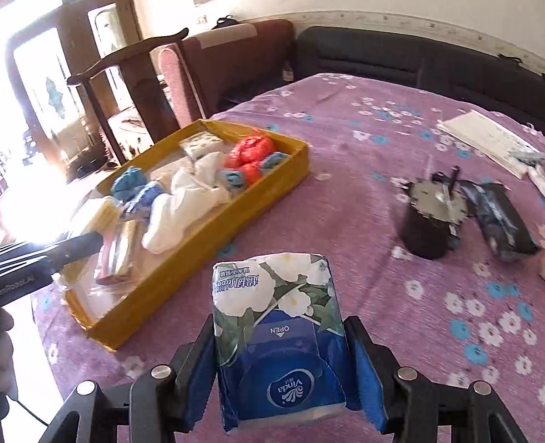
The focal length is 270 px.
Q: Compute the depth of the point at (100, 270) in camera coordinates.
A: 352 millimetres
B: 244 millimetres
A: B: 244 millimetres
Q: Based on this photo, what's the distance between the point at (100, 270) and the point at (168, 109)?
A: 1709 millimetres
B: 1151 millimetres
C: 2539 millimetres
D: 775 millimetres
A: D: 775 millimetres
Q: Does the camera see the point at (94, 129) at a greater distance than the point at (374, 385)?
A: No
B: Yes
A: B: Yes
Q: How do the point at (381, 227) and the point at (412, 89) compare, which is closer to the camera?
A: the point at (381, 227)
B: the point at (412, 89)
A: A: the point at (381, 227)
